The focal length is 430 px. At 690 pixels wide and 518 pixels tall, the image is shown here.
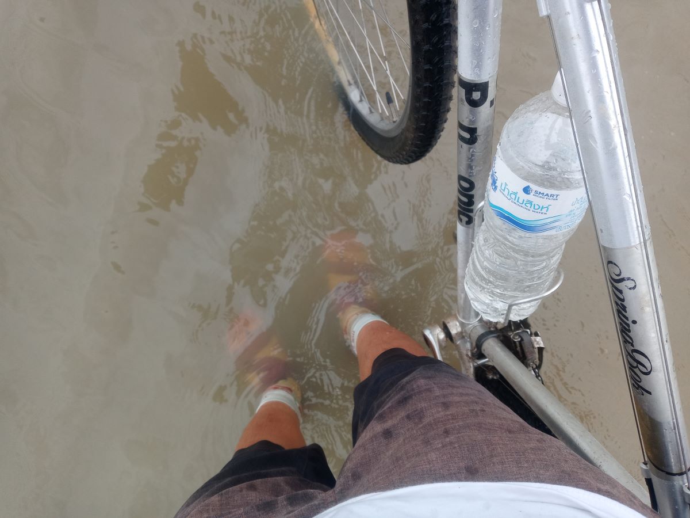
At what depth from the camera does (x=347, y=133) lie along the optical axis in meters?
1.13

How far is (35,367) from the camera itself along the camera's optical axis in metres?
1.05

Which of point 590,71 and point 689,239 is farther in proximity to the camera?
point 689,239

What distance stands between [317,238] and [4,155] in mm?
795

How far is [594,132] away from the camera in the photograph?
33 cm

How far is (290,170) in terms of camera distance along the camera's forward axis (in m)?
1.12

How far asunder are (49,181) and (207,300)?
49 cm

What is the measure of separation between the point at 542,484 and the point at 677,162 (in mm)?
1040

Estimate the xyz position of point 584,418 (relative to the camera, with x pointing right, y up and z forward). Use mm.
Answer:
(588, -392, 1059)

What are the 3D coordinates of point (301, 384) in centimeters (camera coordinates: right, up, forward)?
(-12, -33, 113)

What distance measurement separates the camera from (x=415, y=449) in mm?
501

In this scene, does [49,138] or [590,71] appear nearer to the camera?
[590,71]

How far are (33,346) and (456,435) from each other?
3.44 feet

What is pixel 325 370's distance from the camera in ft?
3.71

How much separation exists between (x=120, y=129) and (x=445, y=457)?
3.51ft

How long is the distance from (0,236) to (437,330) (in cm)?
107

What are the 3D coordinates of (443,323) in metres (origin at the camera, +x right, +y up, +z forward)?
(0.21, -0.14, 0.90)

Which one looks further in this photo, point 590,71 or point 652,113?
point 652,113

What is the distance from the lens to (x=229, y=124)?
1.11 meters

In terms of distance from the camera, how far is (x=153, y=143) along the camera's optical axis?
3.58 ft

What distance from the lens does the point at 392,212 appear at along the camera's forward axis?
3.70 ft
